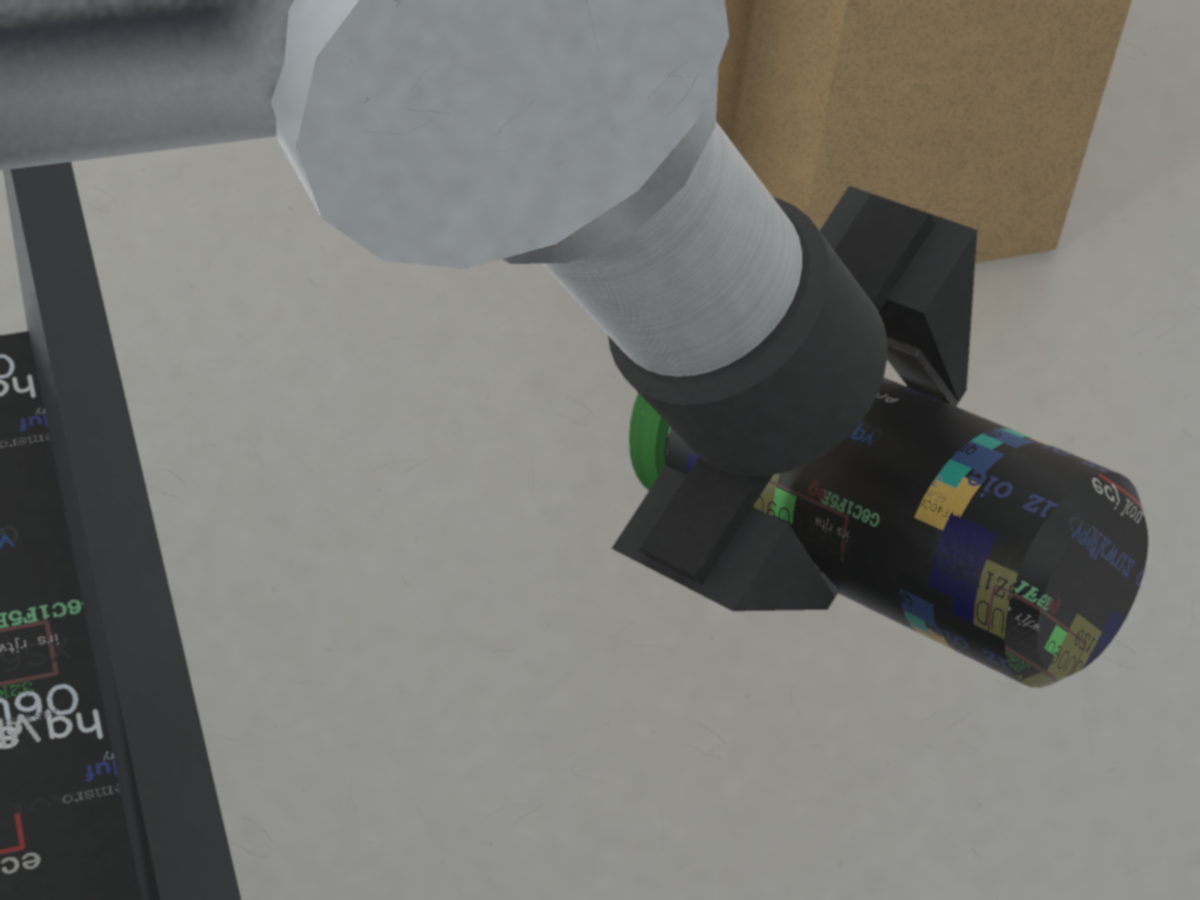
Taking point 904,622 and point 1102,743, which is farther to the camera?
point 1102,743

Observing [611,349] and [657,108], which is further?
[611,349]

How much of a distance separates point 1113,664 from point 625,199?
1.442 metres

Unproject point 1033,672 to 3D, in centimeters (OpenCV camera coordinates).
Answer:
(11.6, 6.0, 62.4)

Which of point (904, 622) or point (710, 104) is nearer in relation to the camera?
point (710, 104)

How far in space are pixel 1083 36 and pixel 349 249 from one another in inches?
26.63

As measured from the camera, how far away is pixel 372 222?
46.0 centimetres

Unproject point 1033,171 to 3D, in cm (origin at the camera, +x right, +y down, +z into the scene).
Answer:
(39.0, -25.1, 209.4)

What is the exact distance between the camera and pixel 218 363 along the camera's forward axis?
2.015 metres

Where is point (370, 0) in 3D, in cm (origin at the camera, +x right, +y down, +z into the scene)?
(-4.1, -8.1, 41.9)

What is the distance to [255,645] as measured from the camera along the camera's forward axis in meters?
1.818

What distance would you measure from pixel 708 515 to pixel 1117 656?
1.329 metres

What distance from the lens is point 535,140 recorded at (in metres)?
0.463

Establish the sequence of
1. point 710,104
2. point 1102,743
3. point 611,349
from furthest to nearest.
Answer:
point 1102,743 > point 611,349 > point 710,104

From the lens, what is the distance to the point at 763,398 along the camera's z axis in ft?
1.887

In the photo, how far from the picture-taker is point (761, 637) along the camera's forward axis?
73.26 inches

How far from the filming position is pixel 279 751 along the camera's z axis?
5.757ft

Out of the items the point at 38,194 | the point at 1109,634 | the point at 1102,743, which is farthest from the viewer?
the point at 1102,743

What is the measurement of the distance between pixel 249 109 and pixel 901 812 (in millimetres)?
1391

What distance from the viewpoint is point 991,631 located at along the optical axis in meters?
0.616

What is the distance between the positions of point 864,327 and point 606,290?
0.274 feet

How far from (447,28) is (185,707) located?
0.269 m

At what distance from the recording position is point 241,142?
2207mm
